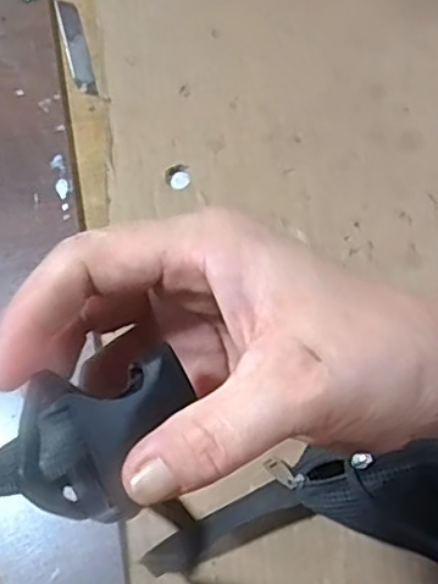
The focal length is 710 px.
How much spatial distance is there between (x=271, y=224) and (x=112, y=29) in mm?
228

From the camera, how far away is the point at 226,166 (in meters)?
0.583

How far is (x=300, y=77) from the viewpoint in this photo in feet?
2.031

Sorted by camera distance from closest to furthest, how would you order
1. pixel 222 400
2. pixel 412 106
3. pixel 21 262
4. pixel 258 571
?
pixel 222 400, pixel 258 571, pixel 21 262, pixel 412 106

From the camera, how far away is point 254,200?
57.0 centimetres

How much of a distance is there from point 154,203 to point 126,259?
0.380 meters

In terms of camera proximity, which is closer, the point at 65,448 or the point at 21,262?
the point at 65,448

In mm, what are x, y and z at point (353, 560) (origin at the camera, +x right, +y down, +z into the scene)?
(93, 185, 477)

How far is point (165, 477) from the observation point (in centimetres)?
18.6

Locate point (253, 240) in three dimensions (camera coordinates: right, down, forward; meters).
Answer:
(0.010, -0.014, 0.200)

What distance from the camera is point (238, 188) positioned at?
0.574 meters

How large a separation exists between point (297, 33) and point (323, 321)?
50.7 cm

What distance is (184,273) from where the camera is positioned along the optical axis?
20.1 centimetres

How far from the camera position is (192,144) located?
591 mm

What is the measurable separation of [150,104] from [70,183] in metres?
0.101

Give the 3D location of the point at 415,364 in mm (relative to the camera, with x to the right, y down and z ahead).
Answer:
(53, 20, 192)

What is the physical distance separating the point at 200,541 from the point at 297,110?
356mm

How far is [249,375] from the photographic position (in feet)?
0.602

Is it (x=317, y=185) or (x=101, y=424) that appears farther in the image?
(x=317, y=185)

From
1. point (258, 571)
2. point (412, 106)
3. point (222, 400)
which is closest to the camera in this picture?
point (222, 400)

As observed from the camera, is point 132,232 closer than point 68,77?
Yes

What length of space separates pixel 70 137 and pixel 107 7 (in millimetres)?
135

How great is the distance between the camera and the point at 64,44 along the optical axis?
0.632 m
